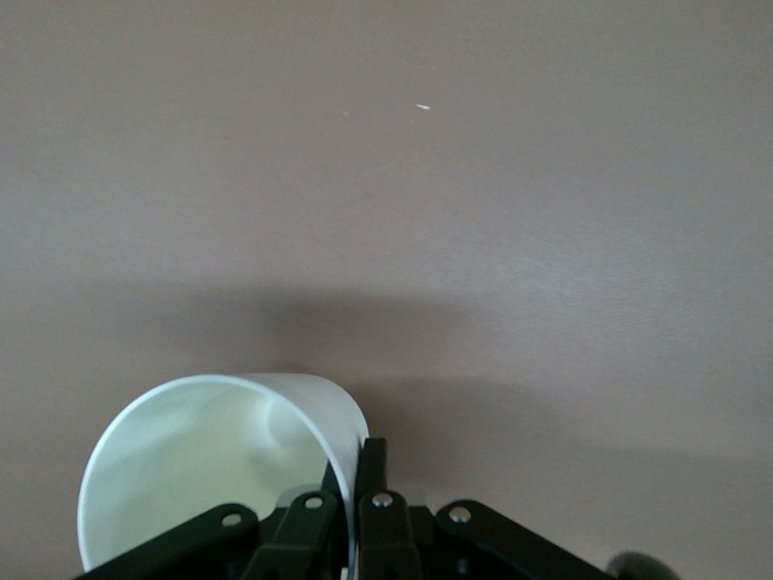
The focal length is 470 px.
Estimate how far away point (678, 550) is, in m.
0.21
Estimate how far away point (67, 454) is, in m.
0.25
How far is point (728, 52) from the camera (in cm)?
21.7
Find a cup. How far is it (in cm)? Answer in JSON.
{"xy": [205, 441], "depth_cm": 17.6}
